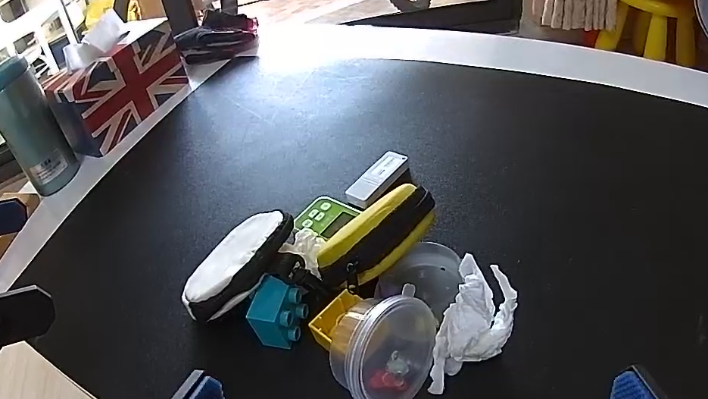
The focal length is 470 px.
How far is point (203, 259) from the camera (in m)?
0.32
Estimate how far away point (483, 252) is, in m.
0.31
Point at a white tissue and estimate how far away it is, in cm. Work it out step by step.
Position in the image: (475, 332)
Opposite edges: (442, 320), (505, 341)
Span in the image = √((505 − 442)² + (341 − 320)²) = 66 px
Physical span ≈ 3.4 cm
Depth = focal length × physical span ÷ span in the image = 470 × 3.4 ÷ 66 = 24.2 cm
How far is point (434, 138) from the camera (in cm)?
39.5
